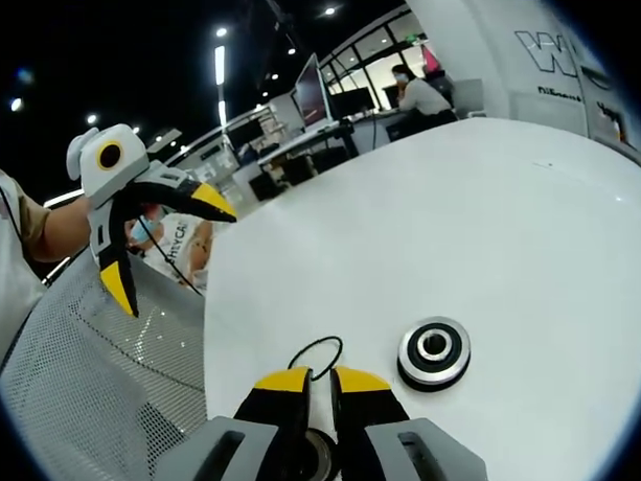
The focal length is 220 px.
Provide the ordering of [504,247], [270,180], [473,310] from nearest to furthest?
[473,310] → [504,247] → [270,180]

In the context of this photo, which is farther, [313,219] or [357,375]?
[313,219]

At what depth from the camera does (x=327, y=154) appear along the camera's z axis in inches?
87.40

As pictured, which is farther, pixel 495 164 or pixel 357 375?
pixel 495 164

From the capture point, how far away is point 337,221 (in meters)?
0.305

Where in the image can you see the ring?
(313, 353)

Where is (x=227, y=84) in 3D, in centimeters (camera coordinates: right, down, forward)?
(-151.1, -260.7, 273.2)

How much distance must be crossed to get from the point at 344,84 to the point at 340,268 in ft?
13.614

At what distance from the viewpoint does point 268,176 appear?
313.8cm

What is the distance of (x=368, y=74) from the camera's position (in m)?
2.765

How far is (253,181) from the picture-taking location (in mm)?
3078

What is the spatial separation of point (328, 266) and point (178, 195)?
165 millimetres

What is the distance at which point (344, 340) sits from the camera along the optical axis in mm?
145

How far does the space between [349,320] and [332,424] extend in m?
0.080

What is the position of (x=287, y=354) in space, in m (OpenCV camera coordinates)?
(-0.026, 0.087, 0.152)

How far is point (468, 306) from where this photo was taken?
0.123m

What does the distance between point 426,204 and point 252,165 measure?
3.129 meters

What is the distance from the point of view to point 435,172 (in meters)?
0.328
